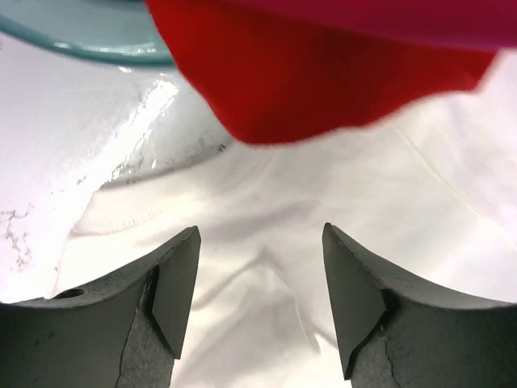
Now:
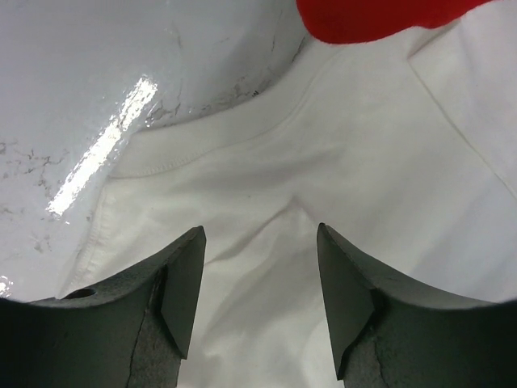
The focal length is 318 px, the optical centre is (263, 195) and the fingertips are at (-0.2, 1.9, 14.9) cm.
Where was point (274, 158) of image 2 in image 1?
[241, 211]
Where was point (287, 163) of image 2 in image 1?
[256, 216]
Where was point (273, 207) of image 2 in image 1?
[241, 259]
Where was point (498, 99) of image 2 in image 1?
[490, 148]
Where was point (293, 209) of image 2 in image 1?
[262, 262]
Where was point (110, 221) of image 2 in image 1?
[76, 272]
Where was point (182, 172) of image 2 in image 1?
[145, 227]
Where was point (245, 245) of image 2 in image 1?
[214, 296]
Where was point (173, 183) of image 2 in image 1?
[135, 238]
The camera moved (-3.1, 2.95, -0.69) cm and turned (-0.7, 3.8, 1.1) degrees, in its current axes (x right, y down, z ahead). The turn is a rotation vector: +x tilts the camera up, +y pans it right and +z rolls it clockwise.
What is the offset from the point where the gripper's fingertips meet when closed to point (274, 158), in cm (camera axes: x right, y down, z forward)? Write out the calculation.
Same point in image 1: (241, 211)
Lens distortion: small
With the camera's turn undone = (241, 211) rotated by (0.7, -3.8, -1.1) degrees = (220, 208)
Shift in x = 220 − 274 = -54 px
Pixels from centre = 220 − 263 = -43 px
Depth = (focal length × move right − pixels from centre × move ahead) / shift = (318 × (-3.1) − (-43) × (-0.69)) / (-54) = (-985.8 − 29.67) / (-54) = -1015.47 / (-54) = 18.8 cm
Right of the camera = (x − centre x) × depth / focal length = (274 − 263) × 18.8 / 318 = 0.7 cm
Down from the camera = (y − centre y) × depth / focal length = (158 − 195) × 18.8 / 318 = -2.2 cm
Offset = (right, down, depth) − fingertips = (0.7, -2.2, 18.8) − (-0.2, 1.9, 14.9) = (0.9, -4.1, 3.9) cm
Is that point where the fingertips would close? no
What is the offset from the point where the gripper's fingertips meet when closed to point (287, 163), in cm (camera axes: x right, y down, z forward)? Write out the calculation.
Same point in image 1: (256, 216)
Lens distortion: small
With the camera's turn undone = (256, 216) rotated by (0.7, -3.8, -1.1) degrees = (235, 213)
Shift in x = 235 − 287 = -52 px
Pixels from centre = 235 − 263 = -28 px
Depth = (focal length × move right − pixels from centre × move ahead) / shift = (318 × (-3.1) − (-28) × (-0.69)) / (-52) = (-985.8 − 19.32) / (-52) = -1005.12 / (-52) = 19.3 cm
Right of the camera = (x − centre x) × depth / focal length = (287 − 263) × 19.3 / 318 = 1.5 cm
Down from the camera = (y − centre y) × depth / focal length = (163 − 195) × 19.3 / 318 = -1.9 cm
Offset = (right, down, depth) − fingertips = (1.5, -1.9, 19.3) − (-0.2, 1.9, 14.9) = (1.7, -3.8, 4.4) cm
Is that point where the fingertips would close? no
